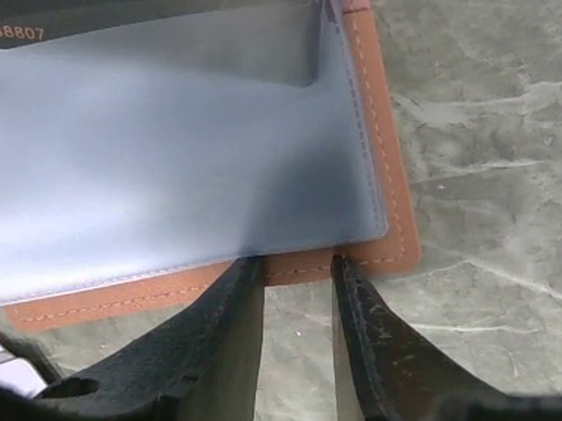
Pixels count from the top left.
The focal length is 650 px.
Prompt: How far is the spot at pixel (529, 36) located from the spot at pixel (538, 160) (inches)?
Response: 1.0 in

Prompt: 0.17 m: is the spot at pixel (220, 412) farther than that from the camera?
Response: No

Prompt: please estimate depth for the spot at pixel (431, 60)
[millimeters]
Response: 126 mm

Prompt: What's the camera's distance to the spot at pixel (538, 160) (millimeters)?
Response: 131 mm

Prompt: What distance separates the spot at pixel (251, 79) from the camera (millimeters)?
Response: 130 mm

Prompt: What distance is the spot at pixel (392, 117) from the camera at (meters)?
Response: 0.133 m

